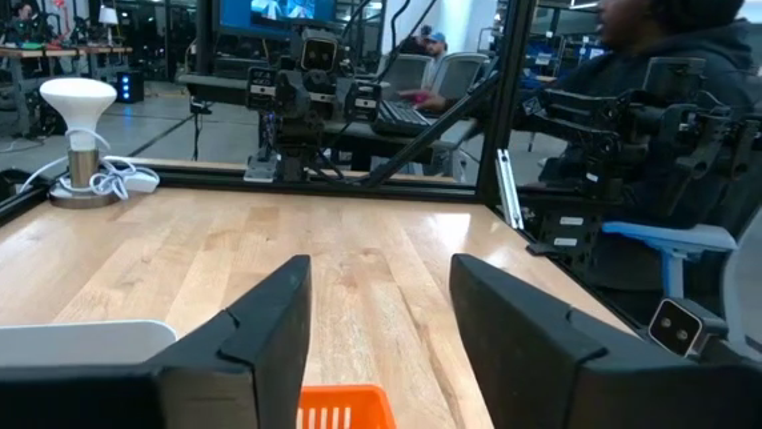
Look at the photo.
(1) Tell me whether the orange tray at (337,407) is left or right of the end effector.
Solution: Left
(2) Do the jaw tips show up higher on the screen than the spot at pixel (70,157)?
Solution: No
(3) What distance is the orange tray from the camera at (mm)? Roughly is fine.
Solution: 271 mm
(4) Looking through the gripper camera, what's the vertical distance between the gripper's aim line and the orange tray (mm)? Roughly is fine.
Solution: Down 163 mm
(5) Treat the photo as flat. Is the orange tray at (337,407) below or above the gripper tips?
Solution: Below
